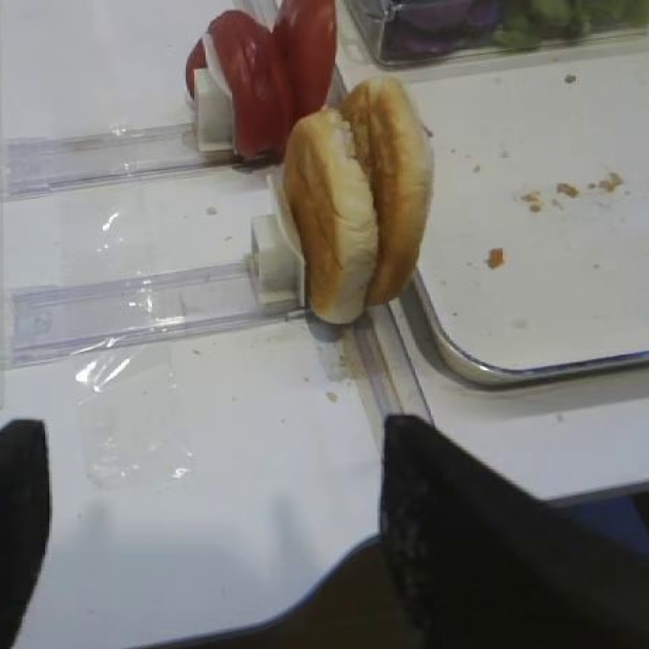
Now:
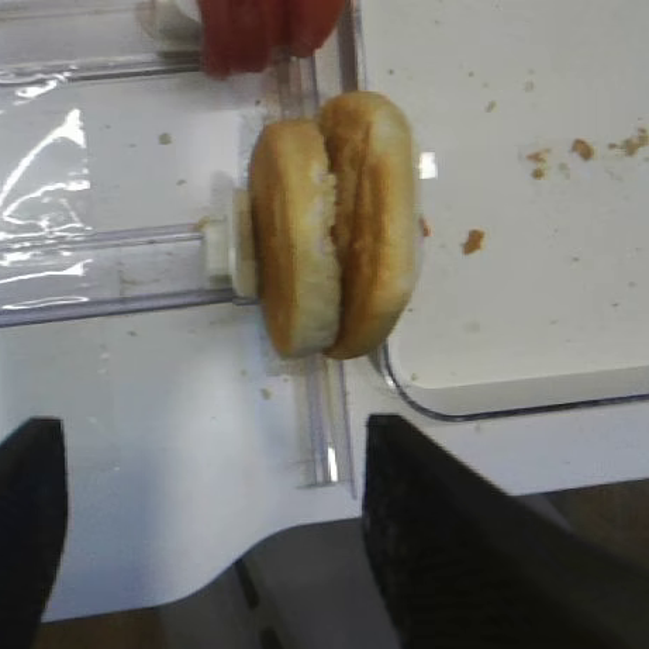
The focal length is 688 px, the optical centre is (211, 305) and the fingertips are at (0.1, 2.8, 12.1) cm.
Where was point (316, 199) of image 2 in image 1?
[336, 130]
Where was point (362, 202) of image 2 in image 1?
[374, 131]
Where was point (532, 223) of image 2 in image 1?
[544, 242]
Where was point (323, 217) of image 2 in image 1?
[344, 142]
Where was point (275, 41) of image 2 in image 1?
[290, 114]
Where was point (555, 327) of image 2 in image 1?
[600, 320]
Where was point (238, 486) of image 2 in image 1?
[316, 488]
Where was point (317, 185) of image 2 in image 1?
[335, 123]
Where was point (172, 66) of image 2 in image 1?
[213, 168]
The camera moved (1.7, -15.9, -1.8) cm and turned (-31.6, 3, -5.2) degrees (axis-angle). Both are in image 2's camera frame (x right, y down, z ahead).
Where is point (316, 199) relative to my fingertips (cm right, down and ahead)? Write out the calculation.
Same point in image 1: (336, 130)
Lens distortion: small
Corrected for the turn = (336, 130) rotated by (31.6, -3, 5.2) degrees = (381, -380)
Shift in y = -380 - 199 = -579 px
Pixels from centre = -380 - 305 = -685 px
Depth = (focal length * move down - pixels from centre * move ahead) / shift = (688 * (-15.9) - (-685) * (-1.8)) / (-579) = (-10939.2 - 1233) / (-579) = -12172.2 / (-579) = 21.0 cm
Right of the camera = (x - centre x) * depth / focal length = (316 - 211) * 21.0 / 688 = 3.2 cm
Down from the camera = (y - centre y) * depth / focal length = (199 - 305) * 21.0 / 688 = -3.2 cm
Offset = (right, down, depth) - fingertips = (3.2, -3.2, 21.0) - (0.1, 2.8, 12.1) = (3.1, -6.0, 8.9) cm
Would the fingertips close on that exact spot? no
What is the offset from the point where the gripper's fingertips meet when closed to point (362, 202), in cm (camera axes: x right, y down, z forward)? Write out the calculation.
Same point in image 1: (374, 131)
Lens distortion: small
Corrected for the turn = (374, 131) rotated by (31.6, -3, 5.2) degrees = (431, -370)
Shift in y = -370 - 202 = -572 px
Pixels from centre = -370 - 305 = -675 px
Depth = (focal length * move down - pixels from centre * move ahead) / shift = (688 * (-15.9) - (-675) * (-1.8)) / (-572) = (-10939.2 - 1215) / (-572) = -12154.2 / (-572) = 21.2 cm
Right of the camera = (x - centre x) * depth / focal length = (362 - 211) * 21.2 / 688 = 4.7 cm
Down from the camera = (y - centre y) * depth / focal length = (202 - 305) * 21.2 / 688 = -3.2 cm
Offset = (right, down, depth) - fingertips = (4.7, -3.2, 21.2) - (0.1, 2.8, 12.1) = (4.6, -6.0, 9.1) cm
Would the fingertips close on that exact spot? no
